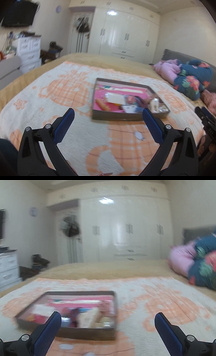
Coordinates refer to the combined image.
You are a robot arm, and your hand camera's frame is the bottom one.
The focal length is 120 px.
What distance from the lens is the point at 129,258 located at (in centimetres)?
276.7

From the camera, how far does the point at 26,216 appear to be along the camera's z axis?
6.156 feet

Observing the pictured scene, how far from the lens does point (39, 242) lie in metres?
2.455

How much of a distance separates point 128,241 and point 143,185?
5.565 ft

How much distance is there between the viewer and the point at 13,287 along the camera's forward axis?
0.637 meters

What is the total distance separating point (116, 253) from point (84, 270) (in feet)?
5.740

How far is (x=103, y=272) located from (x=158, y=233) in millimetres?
2282

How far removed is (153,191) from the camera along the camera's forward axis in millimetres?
2436

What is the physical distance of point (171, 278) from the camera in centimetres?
69.3

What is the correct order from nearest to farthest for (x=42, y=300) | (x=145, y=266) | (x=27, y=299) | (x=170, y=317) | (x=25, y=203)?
(x=170, y=317) → (x=42, y=300) → (x=27, y=299) → (x=145, y=266) → (x=25, y=203)

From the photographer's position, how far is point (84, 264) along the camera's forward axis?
5.413 ft

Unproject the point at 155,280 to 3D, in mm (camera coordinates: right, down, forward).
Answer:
(285, 70, 661)

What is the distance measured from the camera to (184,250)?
76.4 cm

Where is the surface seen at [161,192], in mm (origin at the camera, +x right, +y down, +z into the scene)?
(1420, -2091, 2417)

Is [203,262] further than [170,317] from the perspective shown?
Yes

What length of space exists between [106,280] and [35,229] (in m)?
2.538

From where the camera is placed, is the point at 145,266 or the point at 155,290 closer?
the point at 155,290
